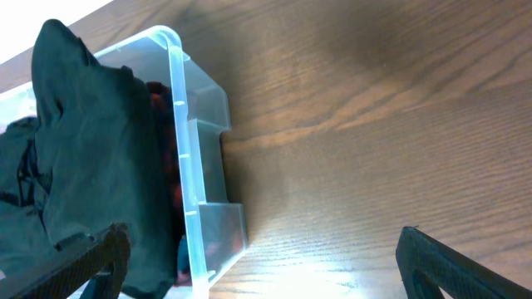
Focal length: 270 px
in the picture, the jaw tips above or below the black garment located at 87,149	below
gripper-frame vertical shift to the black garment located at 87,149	3 centimeters down
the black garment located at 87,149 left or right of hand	left
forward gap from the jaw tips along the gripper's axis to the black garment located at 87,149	14 centimeters
